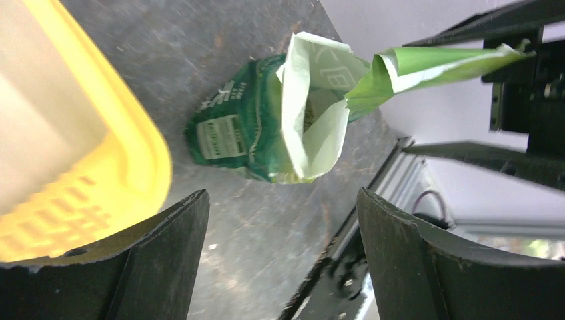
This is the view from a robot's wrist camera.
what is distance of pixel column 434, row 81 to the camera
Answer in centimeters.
19.9 centimeters
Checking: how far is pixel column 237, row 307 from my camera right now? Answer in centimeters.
38.3 centimeters
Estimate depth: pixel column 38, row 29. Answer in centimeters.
29.2 centimeters
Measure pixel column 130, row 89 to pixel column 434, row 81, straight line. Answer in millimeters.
326 millimeters
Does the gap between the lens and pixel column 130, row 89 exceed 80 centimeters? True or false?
False
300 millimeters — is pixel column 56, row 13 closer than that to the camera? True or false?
True
